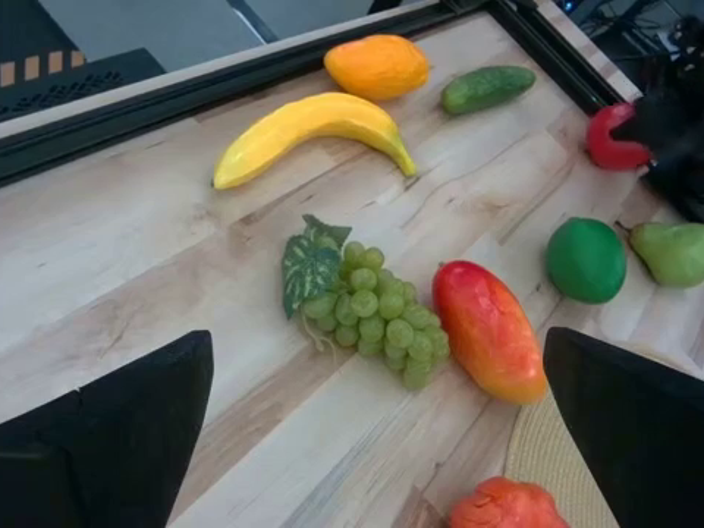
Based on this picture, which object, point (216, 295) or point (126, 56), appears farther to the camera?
point (126, 56)

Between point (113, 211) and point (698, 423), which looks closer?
point (698, 423)

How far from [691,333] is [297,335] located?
0.463 m

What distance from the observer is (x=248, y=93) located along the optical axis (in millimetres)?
416

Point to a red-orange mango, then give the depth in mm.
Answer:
(490, 330), 346 mm

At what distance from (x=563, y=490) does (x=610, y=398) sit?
341mm

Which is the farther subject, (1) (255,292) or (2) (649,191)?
(2) (649,191)

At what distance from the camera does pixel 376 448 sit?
0.321 meters

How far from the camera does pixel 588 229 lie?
449 millimetres

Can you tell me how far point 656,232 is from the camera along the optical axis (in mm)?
534

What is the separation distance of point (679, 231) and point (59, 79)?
81.2 cm

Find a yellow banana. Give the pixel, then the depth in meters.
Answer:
(308,132), 0.395 meters

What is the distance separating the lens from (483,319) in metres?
0.348

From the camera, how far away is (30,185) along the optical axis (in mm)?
300

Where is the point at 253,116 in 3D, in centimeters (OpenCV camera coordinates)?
(-8.6, -12.7, 40.8)

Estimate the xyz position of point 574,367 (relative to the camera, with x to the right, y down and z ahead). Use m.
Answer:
(0.045, 0.021, 0.096)

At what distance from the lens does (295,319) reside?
33.9 centimetres

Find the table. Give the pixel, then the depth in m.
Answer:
[82,279], 0.288 m

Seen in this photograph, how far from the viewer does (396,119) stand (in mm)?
489

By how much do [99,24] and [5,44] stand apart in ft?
0.916
